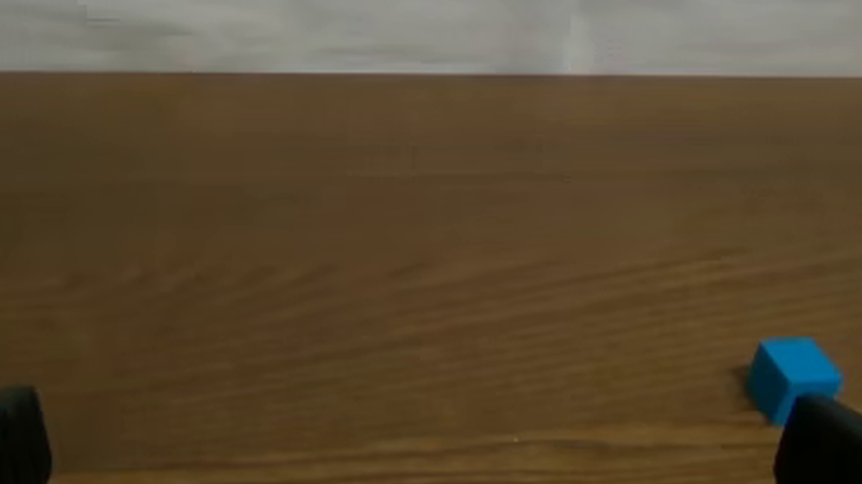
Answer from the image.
What's the along-axis gap between the gripper tips and the cube at pixel (792, 370), in cm? -> 19.7
Tell me the sideways offset of the cube at pixel (792, 370) relative to the end effector. (Unit: cm) Positive means right. -> 15.9
